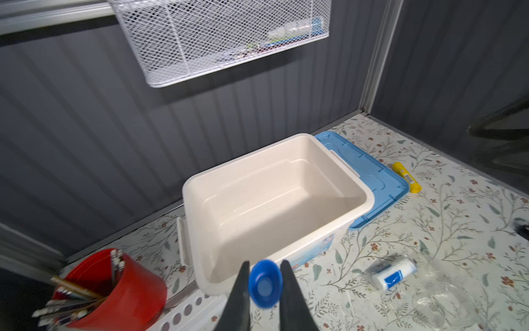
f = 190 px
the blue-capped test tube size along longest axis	2.2cm
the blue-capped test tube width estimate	1.4cm
